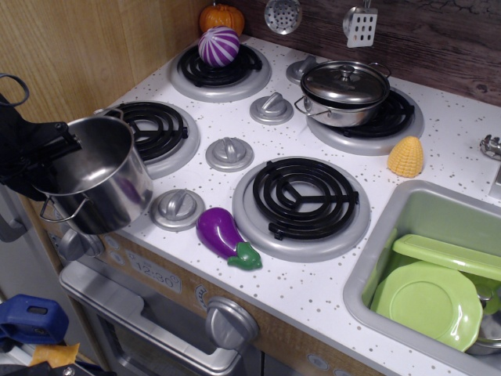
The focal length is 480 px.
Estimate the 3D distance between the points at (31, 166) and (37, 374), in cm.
23.1
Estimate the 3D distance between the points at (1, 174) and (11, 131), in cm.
4.5
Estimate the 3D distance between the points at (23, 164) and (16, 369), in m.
0.20
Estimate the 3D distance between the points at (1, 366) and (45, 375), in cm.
7.2
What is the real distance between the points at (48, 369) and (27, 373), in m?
0.009
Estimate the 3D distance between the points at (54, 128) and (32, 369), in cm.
22.9
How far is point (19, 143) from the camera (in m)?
0.38
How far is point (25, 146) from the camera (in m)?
0.39
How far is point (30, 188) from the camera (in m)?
0.42
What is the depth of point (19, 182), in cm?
40.5
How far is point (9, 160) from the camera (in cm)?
38.4
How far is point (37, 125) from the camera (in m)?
0.40
